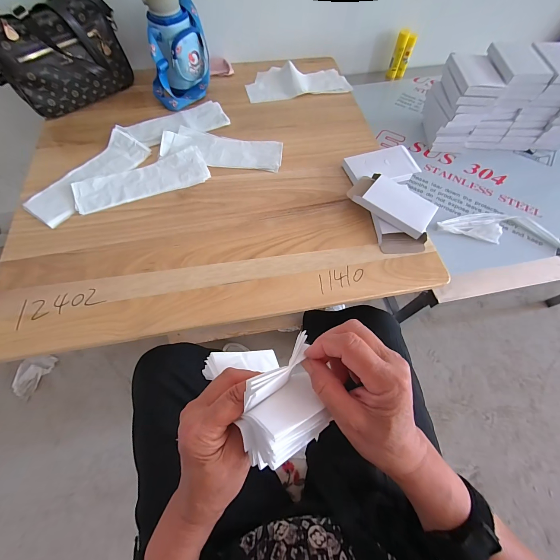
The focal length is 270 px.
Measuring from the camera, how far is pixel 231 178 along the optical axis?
0.573 meters

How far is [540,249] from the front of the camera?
1.932 ft

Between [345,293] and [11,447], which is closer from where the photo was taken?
[345,293]

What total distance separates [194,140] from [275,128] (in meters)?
0.193

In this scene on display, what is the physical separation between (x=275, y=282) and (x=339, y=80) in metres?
0.645

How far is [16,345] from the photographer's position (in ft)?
1.303

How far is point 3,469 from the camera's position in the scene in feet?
2.502

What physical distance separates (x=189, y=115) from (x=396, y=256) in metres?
0.581

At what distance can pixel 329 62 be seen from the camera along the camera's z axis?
0.799 meters

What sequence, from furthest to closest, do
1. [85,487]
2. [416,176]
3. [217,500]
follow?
[85,487] > [416,176] > [217,500]

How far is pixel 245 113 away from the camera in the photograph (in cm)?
67.2

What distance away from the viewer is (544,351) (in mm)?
945

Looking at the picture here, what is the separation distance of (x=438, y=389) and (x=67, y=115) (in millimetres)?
1297

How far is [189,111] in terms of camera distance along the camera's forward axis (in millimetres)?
658

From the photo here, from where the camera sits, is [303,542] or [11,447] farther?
[11,447]

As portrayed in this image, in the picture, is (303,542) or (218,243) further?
(218,243)

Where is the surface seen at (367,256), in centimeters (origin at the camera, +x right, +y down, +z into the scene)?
(16.1, -4.3, 49.7)

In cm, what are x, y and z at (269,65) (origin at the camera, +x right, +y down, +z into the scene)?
(-3.0, -61.7, 77.4)

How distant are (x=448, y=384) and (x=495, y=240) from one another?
553 mm

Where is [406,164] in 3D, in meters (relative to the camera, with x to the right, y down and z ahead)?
(0.274, -0.249, 0.582)

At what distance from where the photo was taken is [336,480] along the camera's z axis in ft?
1.078

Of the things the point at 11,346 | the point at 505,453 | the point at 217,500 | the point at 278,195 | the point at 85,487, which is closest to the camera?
the point at 217,500

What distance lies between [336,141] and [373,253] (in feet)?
1.038
